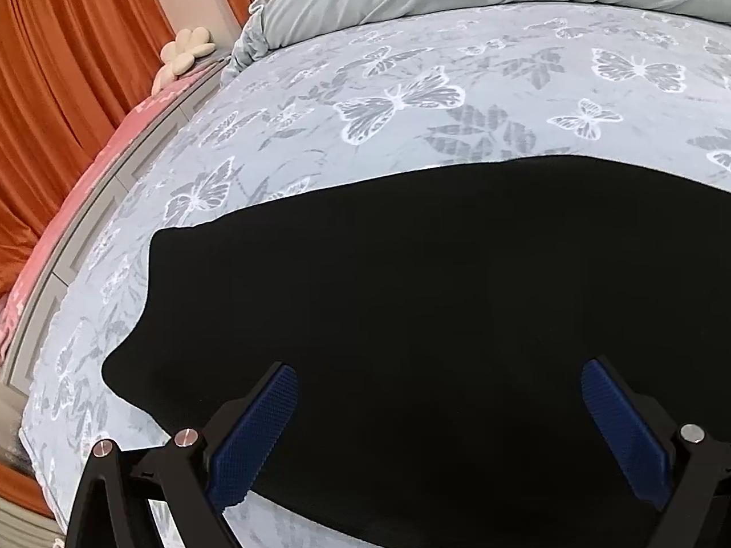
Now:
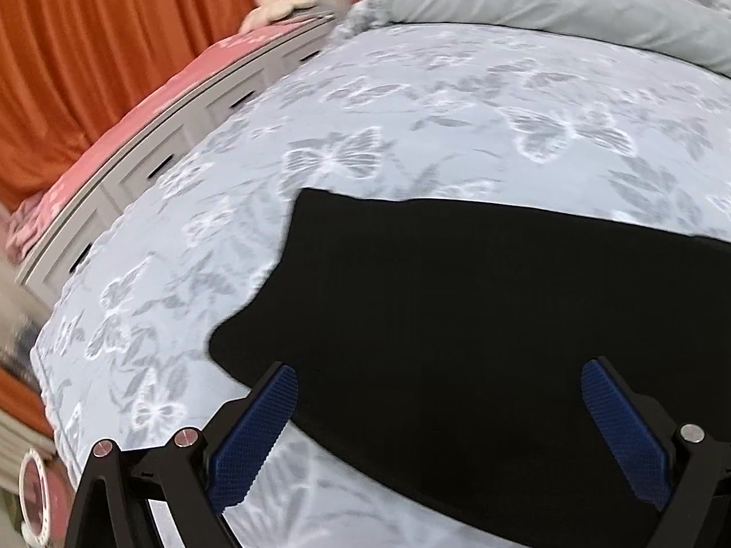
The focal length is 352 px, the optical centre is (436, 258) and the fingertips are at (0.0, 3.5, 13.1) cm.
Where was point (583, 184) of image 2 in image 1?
[396, 150]
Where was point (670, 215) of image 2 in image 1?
[491, 151]
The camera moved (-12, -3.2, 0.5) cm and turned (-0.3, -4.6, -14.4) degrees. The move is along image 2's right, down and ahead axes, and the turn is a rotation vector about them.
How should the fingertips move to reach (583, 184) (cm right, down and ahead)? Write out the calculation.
In image 1: (396, 150)
Lens distortion: too large to triangulate
Depth by eye ≈ 29.4 cm
Right of the camera ≈ 13.2 cm
Down from the camera ≈ -6.7 cm
From the fingertips = (right, down, depth) − fingertips = (13.2, -6.7, 29.4) − (0.0, 3.5, 13.1) = (13.2, -10.2, 16.3) cm
Between the fingers? no
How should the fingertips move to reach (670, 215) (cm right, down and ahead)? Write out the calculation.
In image 1: (491, 151)
Lens distortion: too large to triangulate
Depth by eye ≈ 25.8 cm
Right of the camera ≈ 20.5 cm
Down from the camera ≈ -3.8 cm
From the fingertips = (right, down, depth) − fingertips = (20.5, -3.8, 25.8) − (0.0, 3.5, 13.1) = (20.5, -7.3, 12.7) cm
Between the fingers? no
